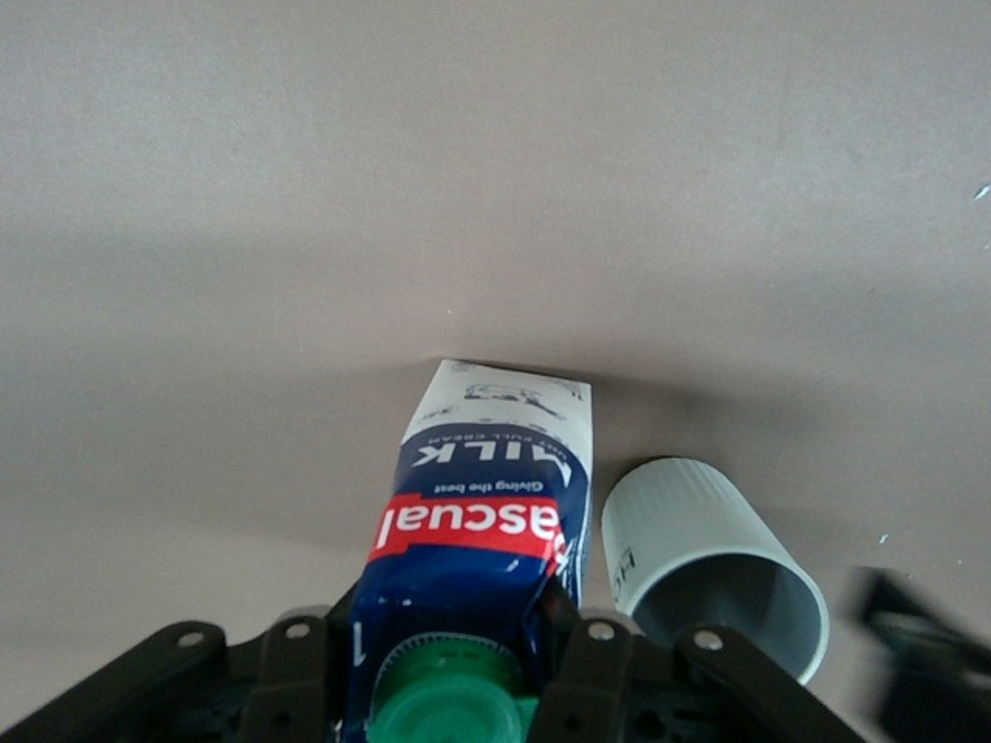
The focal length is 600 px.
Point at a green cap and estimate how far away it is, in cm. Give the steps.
Pixel: (449, 689)
Opposite edges: (377, 690), (517, 690)
Span in pixels = 517 − 377 = 140 px
Physical span ≈ 2.9 cm
Depth = focal length × physical span / span in pixels = 600 × 2.9 / 140 = 12.4 cm
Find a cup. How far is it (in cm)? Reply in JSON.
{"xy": [692, 558], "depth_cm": 23.6}
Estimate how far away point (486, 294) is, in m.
0.299
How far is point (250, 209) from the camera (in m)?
0.291
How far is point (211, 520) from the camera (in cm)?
33.7
